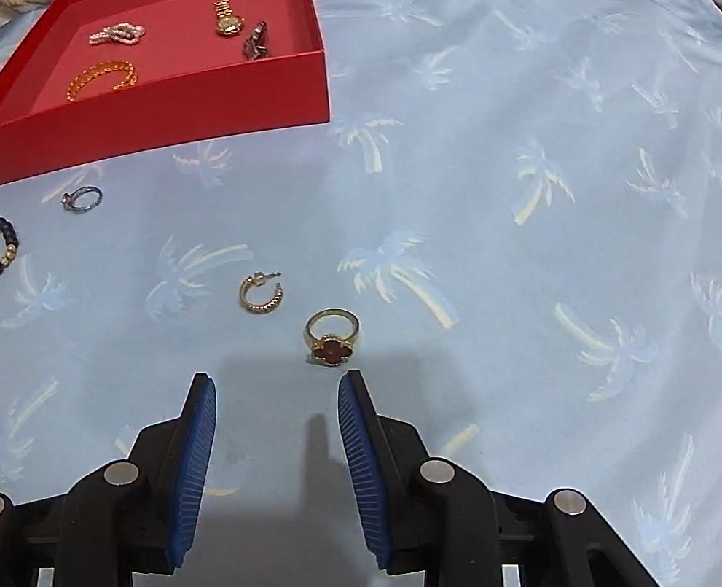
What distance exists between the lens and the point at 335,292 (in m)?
0.184

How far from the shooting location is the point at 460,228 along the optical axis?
0.664 ft

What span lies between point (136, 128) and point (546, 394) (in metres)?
0.248

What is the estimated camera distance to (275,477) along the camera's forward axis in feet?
0.467

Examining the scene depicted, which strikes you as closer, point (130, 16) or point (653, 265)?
point (653, 265)

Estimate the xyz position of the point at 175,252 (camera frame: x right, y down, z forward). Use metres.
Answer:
(-0.086, -0.019, 0.197)

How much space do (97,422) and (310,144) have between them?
17.7 centimetres

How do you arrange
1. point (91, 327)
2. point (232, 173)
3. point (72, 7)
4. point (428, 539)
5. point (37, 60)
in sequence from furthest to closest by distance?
1. point (72, 7)
2. point (37, 60)
3. point (232, 173)
4. point (91, 327)
5. point (428, 539)

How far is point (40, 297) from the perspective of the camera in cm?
18.1

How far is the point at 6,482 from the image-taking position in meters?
0.129

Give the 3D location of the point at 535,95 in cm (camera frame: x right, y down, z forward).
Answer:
(11.5, -12.1, 25.2)

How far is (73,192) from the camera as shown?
219 millimetres

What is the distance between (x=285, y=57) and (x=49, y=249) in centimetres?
16.3

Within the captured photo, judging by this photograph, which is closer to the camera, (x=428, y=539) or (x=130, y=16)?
(x=428, y=539)

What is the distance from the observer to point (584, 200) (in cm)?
21.1

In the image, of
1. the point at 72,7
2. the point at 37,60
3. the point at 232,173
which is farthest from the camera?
the point at 72,7

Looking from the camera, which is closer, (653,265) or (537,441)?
(537,441)

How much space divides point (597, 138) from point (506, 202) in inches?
3.59

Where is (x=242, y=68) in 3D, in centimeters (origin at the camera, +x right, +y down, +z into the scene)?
(-5.7, -11.6, 20.6)

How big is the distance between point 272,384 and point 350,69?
0.220m

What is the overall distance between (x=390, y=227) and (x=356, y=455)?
12.5 cm

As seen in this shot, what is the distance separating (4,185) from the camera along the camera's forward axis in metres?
0.232

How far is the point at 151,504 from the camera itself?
2.67 inches
